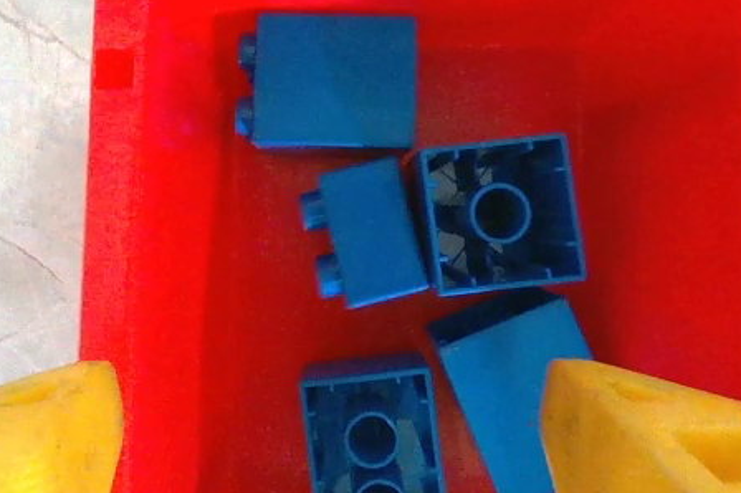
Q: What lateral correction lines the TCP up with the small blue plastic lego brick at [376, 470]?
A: right 1.2 cm
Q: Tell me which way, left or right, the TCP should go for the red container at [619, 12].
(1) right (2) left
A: 1
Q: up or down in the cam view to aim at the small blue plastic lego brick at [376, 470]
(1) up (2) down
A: 2
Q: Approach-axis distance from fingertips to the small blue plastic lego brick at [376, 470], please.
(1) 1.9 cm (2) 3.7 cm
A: 2
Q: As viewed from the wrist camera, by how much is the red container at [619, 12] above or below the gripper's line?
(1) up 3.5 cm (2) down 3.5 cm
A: 1
